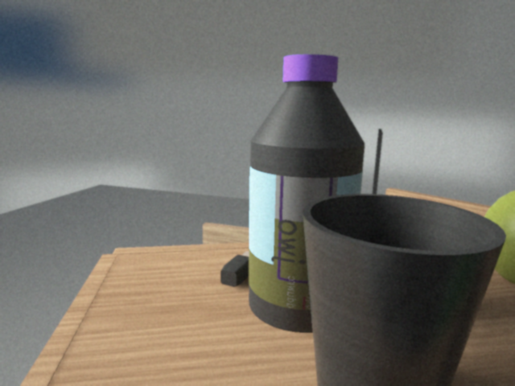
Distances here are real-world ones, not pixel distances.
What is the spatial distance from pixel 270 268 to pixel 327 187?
56 mm

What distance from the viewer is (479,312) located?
0.751 ft

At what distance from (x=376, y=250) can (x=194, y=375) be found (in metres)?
0.115

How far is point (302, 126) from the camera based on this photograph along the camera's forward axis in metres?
0.184

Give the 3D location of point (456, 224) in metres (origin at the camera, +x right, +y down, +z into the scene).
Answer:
(0.085, 0.014, 0.152)

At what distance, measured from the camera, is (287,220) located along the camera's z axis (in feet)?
0.626

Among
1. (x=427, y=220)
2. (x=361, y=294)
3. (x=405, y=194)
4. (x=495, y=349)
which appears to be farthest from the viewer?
(x=405, y=194)

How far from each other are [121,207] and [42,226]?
3.249 feet

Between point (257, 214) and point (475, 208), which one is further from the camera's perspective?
point (475, 208)

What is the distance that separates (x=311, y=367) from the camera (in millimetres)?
179

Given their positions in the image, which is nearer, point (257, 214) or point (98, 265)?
point (257, 214)

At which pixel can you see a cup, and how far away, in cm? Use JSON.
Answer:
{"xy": [393, 289], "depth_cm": 11.2}

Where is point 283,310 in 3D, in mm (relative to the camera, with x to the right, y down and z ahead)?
(15, 67, 205)

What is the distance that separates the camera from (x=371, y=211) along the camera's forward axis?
173 millimetres

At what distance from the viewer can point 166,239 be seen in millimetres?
3685

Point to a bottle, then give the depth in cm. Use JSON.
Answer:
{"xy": [291, 177], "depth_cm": 18.5}

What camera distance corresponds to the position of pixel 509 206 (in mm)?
247

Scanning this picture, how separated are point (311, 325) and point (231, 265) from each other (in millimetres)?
76

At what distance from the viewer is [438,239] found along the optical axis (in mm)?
160
